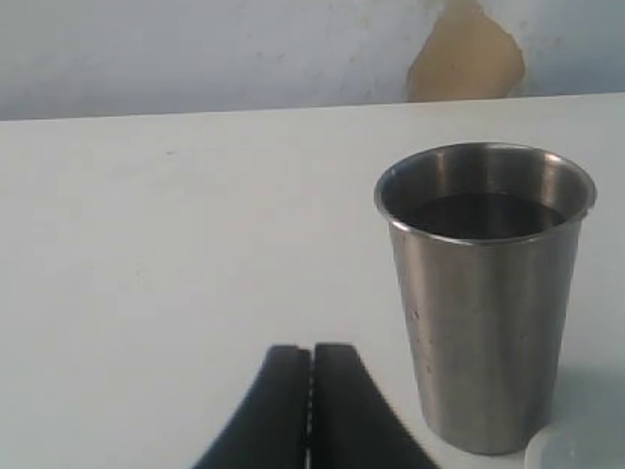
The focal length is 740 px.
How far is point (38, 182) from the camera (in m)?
0.668
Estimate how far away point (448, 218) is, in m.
0.353
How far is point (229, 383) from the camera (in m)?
0.407
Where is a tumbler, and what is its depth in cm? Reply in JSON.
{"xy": [485, 297], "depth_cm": 29.3}
